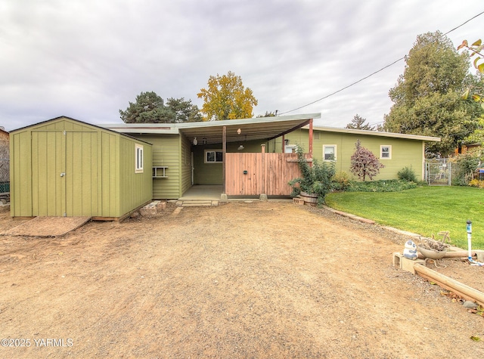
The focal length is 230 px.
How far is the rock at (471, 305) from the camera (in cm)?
207.0
